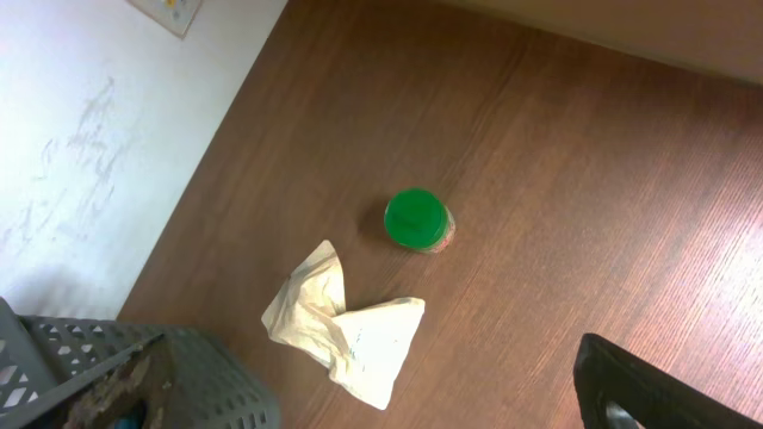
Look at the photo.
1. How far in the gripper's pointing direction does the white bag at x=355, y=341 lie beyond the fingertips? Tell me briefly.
About 28 cm.
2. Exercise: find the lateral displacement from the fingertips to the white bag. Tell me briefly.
Best guess: 3 cm left.
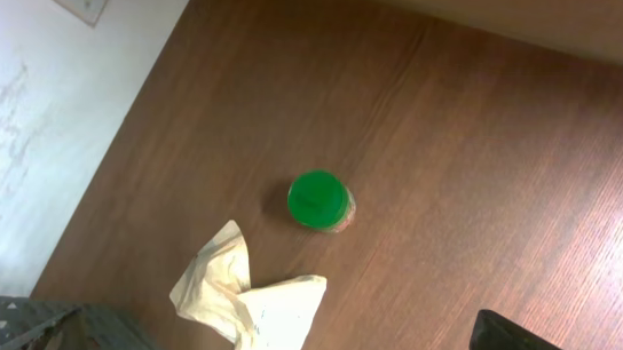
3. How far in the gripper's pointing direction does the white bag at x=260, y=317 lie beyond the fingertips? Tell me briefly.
About 28 cm.
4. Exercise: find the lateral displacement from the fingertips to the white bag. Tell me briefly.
Best guess: 3 cm left.
